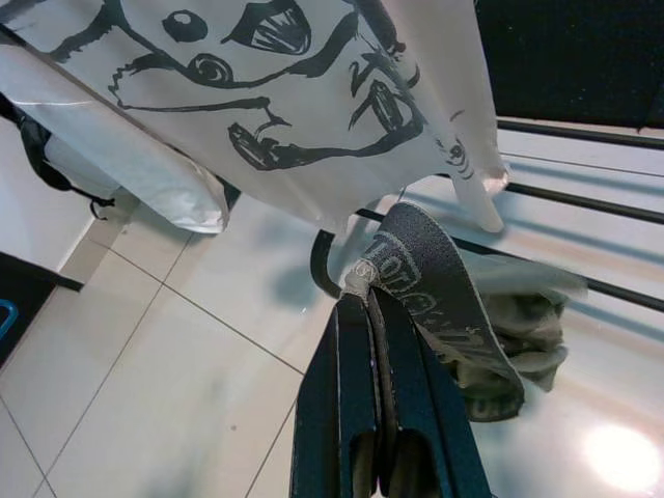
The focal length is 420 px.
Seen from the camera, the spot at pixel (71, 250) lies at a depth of 128.7 centimetres.
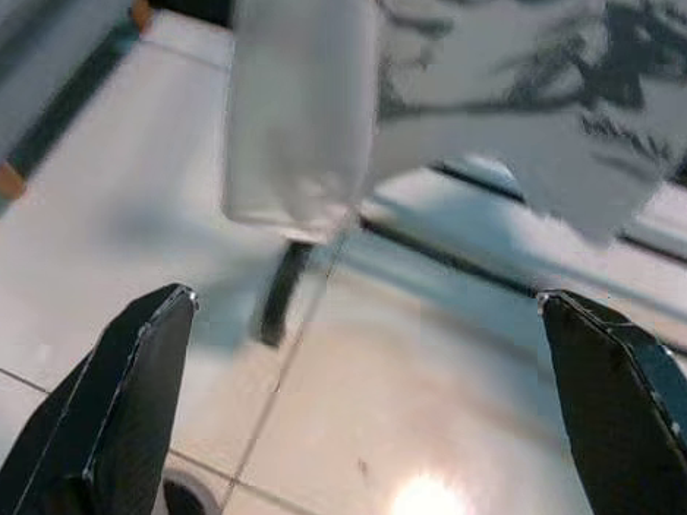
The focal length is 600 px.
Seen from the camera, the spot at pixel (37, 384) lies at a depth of 73.9 centimetres.
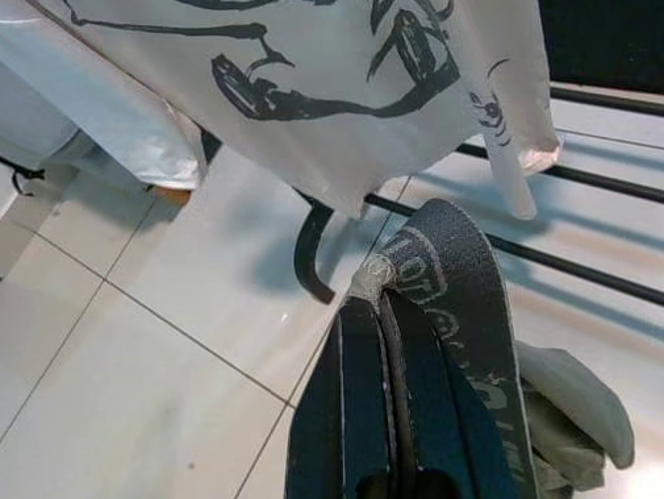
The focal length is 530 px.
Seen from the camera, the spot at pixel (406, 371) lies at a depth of 8.2 centimetres.
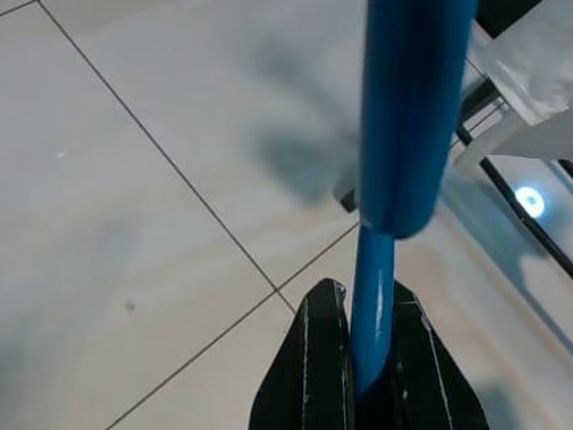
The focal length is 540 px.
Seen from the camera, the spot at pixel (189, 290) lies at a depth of 73.1 centimetres.
